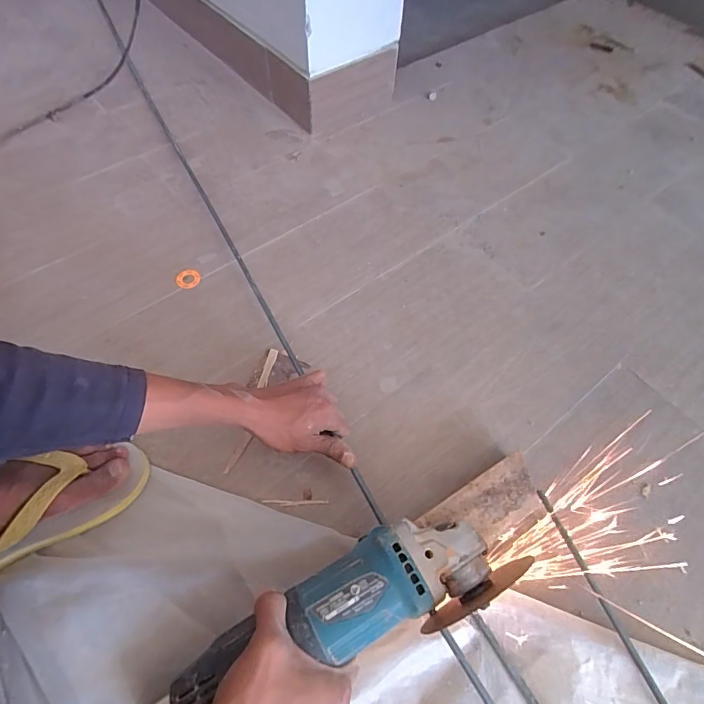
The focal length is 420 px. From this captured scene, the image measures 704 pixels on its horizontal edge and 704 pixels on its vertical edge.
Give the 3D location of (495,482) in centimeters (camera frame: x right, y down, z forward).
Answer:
(14.5, 13.2, 42.5)

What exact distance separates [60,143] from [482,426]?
811mm

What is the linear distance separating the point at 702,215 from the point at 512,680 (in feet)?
2.481

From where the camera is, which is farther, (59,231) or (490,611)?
(59,231)

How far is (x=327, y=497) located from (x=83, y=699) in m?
0.253

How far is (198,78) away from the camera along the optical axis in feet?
2.715

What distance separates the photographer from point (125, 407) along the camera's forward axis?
0.320 metres

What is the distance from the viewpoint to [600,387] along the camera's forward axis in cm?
52.3

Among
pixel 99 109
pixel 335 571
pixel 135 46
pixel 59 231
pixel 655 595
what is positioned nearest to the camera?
pixel 335 571

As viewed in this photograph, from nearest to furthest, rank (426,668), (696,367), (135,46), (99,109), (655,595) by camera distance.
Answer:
(426,668) < (655,595) < (696,367) < (99,109) < (135,46)

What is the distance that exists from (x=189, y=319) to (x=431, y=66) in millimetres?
810

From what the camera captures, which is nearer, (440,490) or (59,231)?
(440,490)

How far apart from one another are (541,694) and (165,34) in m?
1.265

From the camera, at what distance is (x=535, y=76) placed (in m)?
0.923

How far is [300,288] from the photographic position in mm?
584

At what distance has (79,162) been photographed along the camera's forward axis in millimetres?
696

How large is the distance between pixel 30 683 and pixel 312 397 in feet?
1.090

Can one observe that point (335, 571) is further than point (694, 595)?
No

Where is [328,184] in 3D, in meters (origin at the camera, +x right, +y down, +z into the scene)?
(-0.039, -0.276, 0.693)

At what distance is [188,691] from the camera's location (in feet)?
0.908

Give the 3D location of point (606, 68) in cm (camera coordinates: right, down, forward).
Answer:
(58.9, -65.5, 97.2)

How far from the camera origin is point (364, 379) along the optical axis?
51.4 centimetres

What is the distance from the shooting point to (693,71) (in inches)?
38.45
